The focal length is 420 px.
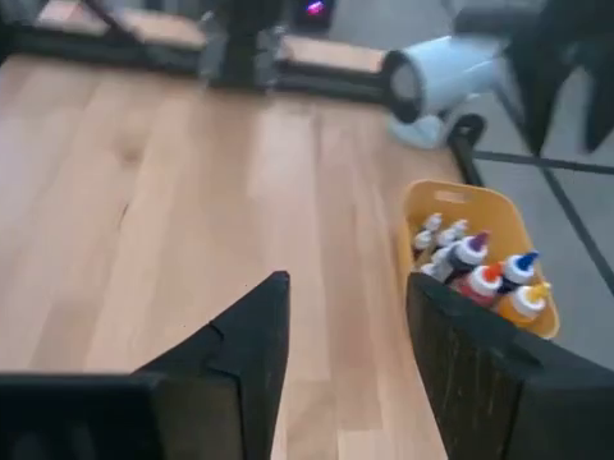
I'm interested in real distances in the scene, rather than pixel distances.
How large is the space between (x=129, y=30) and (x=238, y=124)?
218 mm

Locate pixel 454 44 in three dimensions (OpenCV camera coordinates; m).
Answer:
(0.212, -0.267, 0.588)

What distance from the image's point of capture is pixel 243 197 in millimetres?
545

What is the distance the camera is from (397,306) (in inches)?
19.23

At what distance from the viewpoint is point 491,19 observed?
0.25m

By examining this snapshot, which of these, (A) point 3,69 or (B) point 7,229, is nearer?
(B) point 7,229

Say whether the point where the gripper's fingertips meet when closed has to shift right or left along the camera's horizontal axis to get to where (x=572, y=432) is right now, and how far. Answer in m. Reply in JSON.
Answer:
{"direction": "right", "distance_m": 0.019}

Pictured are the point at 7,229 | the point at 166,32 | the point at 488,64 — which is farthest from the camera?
the point at 166,32

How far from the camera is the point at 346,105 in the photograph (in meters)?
0.72

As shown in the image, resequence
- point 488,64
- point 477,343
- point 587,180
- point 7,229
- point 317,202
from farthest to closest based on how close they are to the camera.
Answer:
point 587,180 > point 488,64 > point 317,202 > point 7,229 > point 477,343

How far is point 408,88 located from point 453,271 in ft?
0.97

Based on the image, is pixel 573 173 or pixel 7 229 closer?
pixel 7 229

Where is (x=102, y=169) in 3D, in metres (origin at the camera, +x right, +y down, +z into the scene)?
(-0.261, -0.078, 0.528)

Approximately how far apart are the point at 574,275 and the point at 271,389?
6.485ft

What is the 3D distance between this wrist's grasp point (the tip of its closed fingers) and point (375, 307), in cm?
38.5

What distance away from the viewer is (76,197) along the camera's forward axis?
0.49 meters

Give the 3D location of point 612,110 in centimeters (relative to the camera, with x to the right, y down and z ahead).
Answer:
(21.8, -8.5, 29.2)

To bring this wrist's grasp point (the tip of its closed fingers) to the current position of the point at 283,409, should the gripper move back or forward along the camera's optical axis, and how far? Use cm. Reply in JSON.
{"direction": "forward", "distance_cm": 28.5}

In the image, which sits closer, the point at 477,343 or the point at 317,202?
the point at 477,343

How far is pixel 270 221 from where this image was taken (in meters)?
0.53

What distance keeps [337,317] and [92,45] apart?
1.881 feet

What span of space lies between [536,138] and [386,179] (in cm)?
32.5

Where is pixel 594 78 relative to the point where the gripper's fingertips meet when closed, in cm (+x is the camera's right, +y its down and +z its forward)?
(19.6, -12.6, 18.4)

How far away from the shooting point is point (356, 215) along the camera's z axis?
565mm

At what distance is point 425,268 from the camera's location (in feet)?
1.58

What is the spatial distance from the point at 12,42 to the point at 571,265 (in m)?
1.97

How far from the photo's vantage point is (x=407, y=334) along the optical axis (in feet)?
1.54
